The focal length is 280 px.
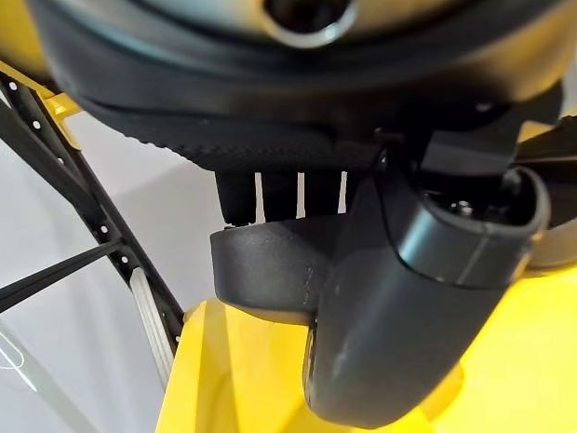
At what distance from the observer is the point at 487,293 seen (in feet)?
0.181

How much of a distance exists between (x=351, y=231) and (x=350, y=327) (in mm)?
24

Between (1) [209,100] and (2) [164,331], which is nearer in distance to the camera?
(1) [209,100]

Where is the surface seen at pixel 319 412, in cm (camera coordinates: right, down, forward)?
(1.0, 6.4, 8.9)

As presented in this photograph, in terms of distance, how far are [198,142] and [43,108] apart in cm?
49.6

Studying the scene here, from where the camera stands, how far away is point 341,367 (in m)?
0.076

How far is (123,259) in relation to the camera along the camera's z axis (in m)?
0.473

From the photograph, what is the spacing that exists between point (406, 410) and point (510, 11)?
9.5 centimetres

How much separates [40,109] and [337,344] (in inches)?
20.73

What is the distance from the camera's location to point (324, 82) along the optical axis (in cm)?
4.9

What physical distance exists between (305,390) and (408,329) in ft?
0.164

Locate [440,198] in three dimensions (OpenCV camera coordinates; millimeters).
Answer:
(32, -4, 59)

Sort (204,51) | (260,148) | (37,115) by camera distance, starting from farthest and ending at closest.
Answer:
(37,115) > (260,148) > (204,51)

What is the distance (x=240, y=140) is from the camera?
0.209 feet

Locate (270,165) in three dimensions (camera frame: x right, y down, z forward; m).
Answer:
(-0.006, -0.017, 0.093)

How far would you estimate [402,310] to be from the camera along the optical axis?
0.201 ft

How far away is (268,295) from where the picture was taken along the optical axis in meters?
0.092

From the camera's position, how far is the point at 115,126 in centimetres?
6.3

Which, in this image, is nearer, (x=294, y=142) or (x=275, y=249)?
(x=294, y=142)

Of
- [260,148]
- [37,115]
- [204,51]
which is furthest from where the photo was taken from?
[37,115]

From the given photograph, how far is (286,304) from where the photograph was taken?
0.292ft

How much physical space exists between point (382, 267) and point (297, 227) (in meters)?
0.034

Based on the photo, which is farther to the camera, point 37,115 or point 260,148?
point 37,115
